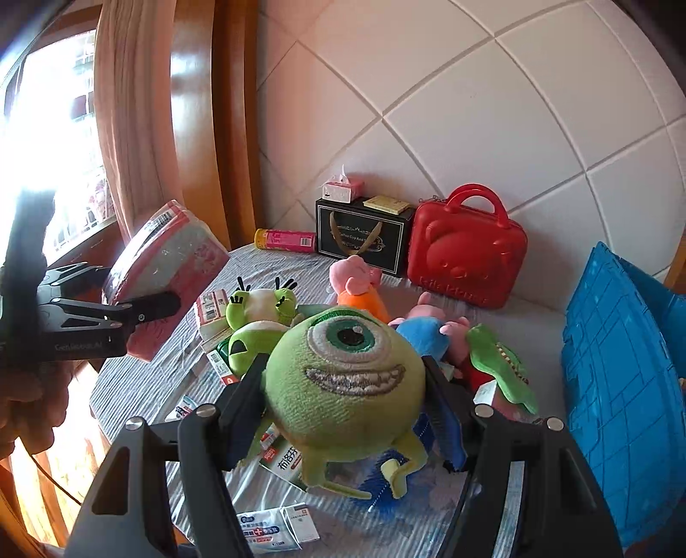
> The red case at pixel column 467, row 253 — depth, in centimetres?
56.7
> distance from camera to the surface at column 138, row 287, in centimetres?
14.8
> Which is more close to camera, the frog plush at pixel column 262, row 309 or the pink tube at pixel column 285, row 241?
frog plush
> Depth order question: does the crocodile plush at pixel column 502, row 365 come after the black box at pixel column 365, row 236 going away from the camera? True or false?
false
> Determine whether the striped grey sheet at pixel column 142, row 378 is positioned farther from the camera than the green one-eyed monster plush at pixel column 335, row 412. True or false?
true
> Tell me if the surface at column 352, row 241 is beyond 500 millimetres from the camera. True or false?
true
